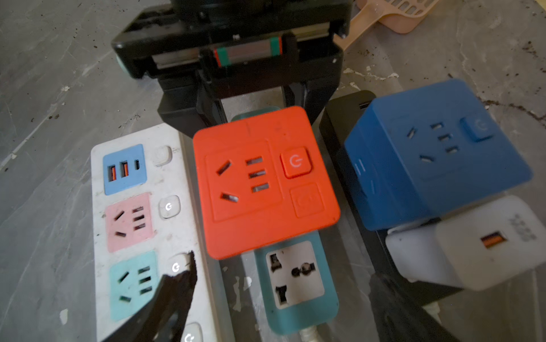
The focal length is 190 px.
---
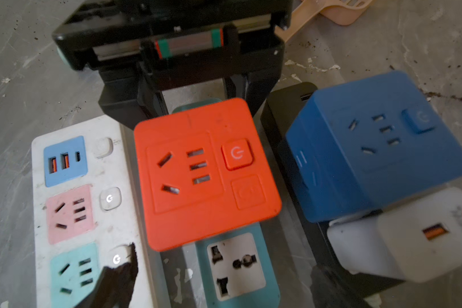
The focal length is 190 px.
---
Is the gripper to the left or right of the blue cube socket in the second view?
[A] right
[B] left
B
